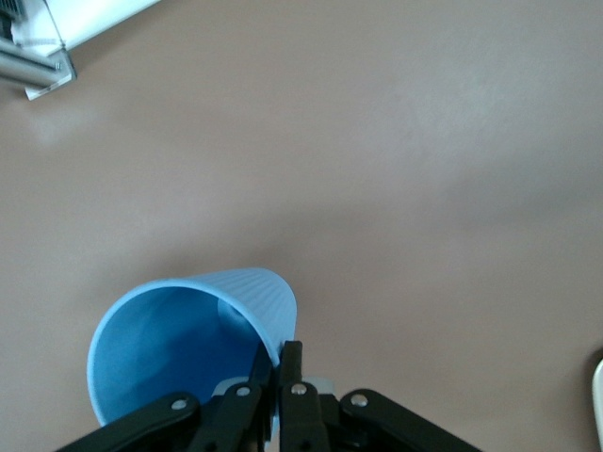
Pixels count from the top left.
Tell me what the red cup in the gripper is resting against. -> The cup is blue, not red; it's against the gripper's fingers.
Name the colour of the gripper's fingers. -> The gripper's fingers are black.
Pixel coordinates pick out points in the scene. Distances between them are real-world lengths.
How much distance lies between pixel [401, 134] and pixel [403, 155], point to point? Reply in plain English. -> Going straight from pixel [401, 134] to pixel [403, 155] covers 2.7 cm.
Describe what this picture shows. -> A black robot gripper holds a ribbed cup on its side above a smooth, plain surface, with a metallic part in the top left corner and a white edge at the right.
